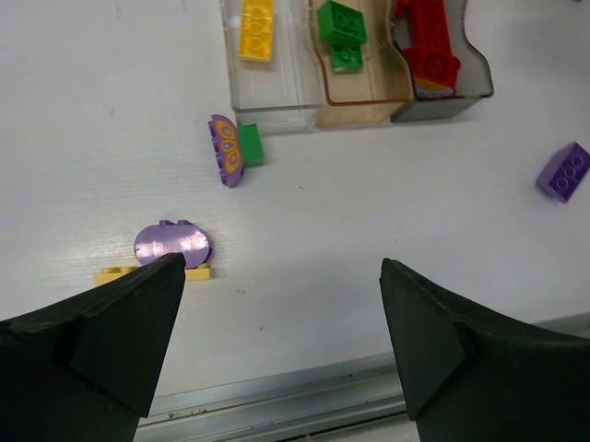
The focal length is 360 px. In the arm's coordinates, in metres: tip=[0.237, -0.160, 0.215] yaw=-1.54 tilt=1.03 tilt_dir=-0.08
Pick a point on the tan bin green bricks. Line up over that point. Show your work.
Tan bin green bricks: pixel (341, 22)
Going straight down, the gripper lands at: (253, 269)
Gap right in the picture ~ 0.077 m
Gap up in the picture ~ 0.238 m
Picture right, in the arm's axes = (cos(yaw), sin(yaw)) = (cos(-1.54), sin(-1.54)) = (0.031, -1.000)
Picture up, in the arm's axes = (-sin(yaw), cos(yaw)) = (1.000, 0.031)
Move = gap right * picture right + gap up * picture up = 0.077 * (0.031, -1.000) + 0.238 * (1.000, 0.031) = (0.240, -0.070) m
Target = tip + move = (0.237, -0.160) + (0.240, -0.070) = (0.477, -0.230) m
Distance to move = sqrt(0.240**2 + (-0.070)**2) = 0.250 m
Lined up before moving (within 0.02 m)? 0.250 >= 0.02, so no
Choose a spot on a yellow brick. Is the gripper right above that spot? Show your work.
Yellow brick: pixel (255, 28)
Going straight down, the gripper lands at: (253, 269)
Gap right in the picture ~ -0.005 m
Gap up in the picture ~ 0.231 m
Picture right, in the arm's axes = (cos(yaw), sin(yaw)) = (cos(-1.54), sin(-1.54)) = (0.031, -1.000)
Picture up, in the arm's axes = (-sin(yaw), cos(yaw)) = (1.000, 0.031)
Move = gap right * picture right + gap up * picture up = -0.005 * (0.031, -1.000) + 0.231 * (1.000, 0.031) = (0.231, 0.012) m
Target = tip + move = (0.237, -0.160) + (0.231, 0.012) = (0.468, -0.148) m
Distance to move = sqrt(0.231**2 + 0.012**2) = 0.231 m
Lined up (within 0.02 m)? 0.231 >= 0.02, so no
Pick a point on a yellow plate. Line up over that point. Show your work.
Yellow plate: pixel (198, 273)
Going straight down, the gripper lands at: (253, 269)
Gap right in the picture ~ -0.049 m
Gap up in the picture ~ -0.004 m
Picture right, in the arm's axes = (cos(yaw), sin(yaw)) = (cos(-1.54), sin(-1.54)) = (0.031, -1.000)
Picture up, in the arm's axes = (-sin(yaw), cos(yaw)) = (1.000, 0.031)
Move = gap right * picture right + gap up * picture up = -0.049 * (0.031, -1.000) + (-0.004) * (1.000, 0.031) = (-0.006, 0.049) m
Target = tip + move = (0.237, -0.160) + (-0.006, 0.049) = (0.231, -0.111) m
Distance to move = sqrt((-0.006)**2 + 0.049**2) = 0.049 m
Lined up before moving (within 0.02 m)? 0.049 >= 0.02, so no
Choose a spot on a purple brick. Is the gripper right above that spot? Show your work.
Purple brick: pixel (564, 171)
Going straight down, the gripper lands at: (253, 269)
Gap right in the picture ~ 0.328 m
Gap up in the picture ~ 0.105 m
Picture right, in the arm's axes = (cos(yaw), sin(yaw)) = (cos(-1.54), sin(-1.54)) = (0.031, -1.000)
Picture up, in the arm's axes = (-sin(yaw), cos(yaw)) = (1.000, 0.031)
Move = gap right * picture right + gap up * picture up = 0.328 * (0.031, -1.000) + 0.105 * (1.000, 0.031) = (0.115, -0.325) m
Target = tip + move = (0.237, -0.160) + (0.115, -0.325) = (0.352, -0.485) m
Distance to move = sqrt(0.115**2 + (-0.325)**2) = 0.345 m
Lined up (within 0.02 m)? 0.345 >= 0.02, so no
